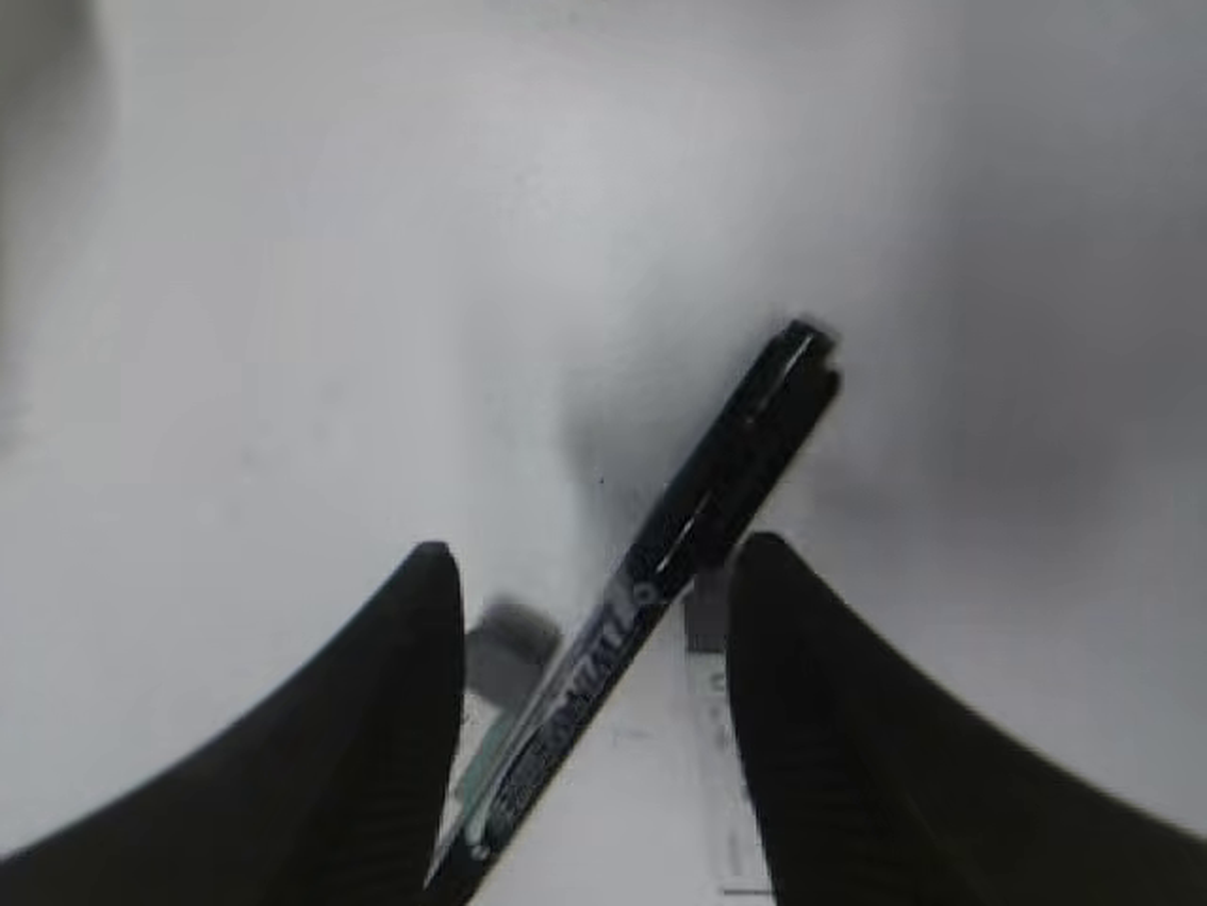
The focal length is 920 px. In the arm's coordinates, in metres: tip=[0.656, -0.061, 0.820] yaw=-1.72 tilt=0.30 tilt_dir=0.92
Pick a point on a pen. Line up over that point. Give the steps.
Pen: pixel (715, 499)
Going straight down, the gripper lands at: (650, 511)
Error right in the image ≈ 0.011 m
Error up in the image ≈ 0.004 m
Image right, in the arm's axes = (cos(yaw), sin(yaw)) = (cos(-1.72), sin(-1.72)) = (-0.149, -0.989)
Image up, in the arm's axes = (-sin(yaw), cos(yaw)) = (0.989, -0.149)
Move = error right × image right + error up × image up = 0.011 × (-0.149, -0.989) + 0.004 × (0.989, -0.149) = (0.002, -0.011) m
Goal = tip + move = (0.656, -0.061) + (0.002, -0.011) = (0.658, -0.072) m
Length of the move = √(0.002² + (-0.011)²) = 0.011 m
Lined up already (within 0.02 m)? 0.011 < 0.02, so yes
